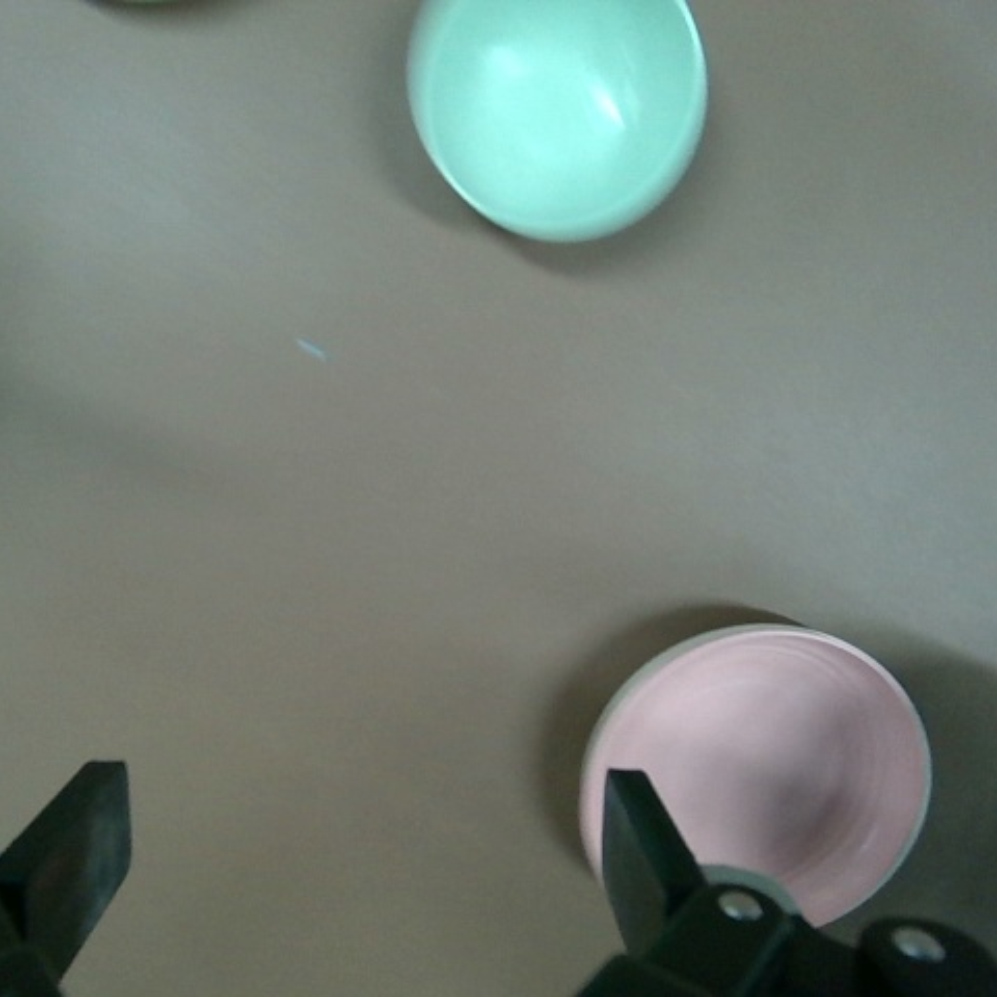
| required lateral move for the salmon pink plate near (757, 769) | Right |
| end effector tip to the green bowl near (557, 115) distance | 14.6 inches |
| remaining stroke from fingertips to the salmon pink plate | 11.2 inches |
